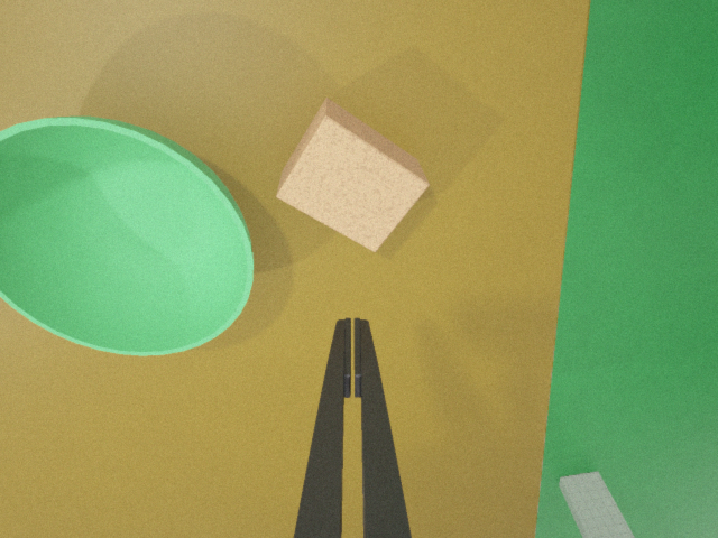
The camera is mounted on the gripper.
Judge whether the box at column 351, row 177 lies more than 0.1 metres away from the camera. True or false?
true
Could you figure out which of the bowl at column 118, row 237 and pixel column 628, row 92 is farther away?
pixel column 628, row 92
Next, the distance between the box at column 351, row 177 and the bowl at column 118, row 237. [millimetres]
roughly 153 millimetres
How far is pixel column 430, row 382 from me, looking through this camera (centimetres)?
roughly 35.3 centimetres
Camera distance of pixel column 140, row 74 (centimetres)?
roughly 21.1 centimetres
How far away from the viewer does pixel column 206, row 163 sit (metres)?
roughly 0.238 metres
